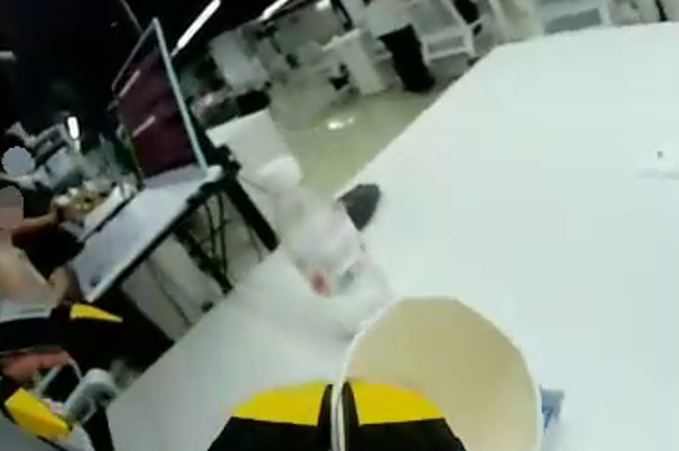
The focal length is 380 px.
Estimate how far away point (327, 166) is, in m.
2.98
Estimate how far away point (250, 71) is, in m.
4.85
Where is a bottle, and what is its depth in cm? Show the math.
Location: (324, 246)
Endpoints: (293, 261), (350, 223)
Size in pixels = √((350 - 293)² + (261 - 223)²) = 69 px
True size ≈ 5.4 cm
Depth = focal length × true size / size in pixels = 380 × 5.4 / 69 = 29.7 cm
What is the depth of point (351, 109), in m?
4.08
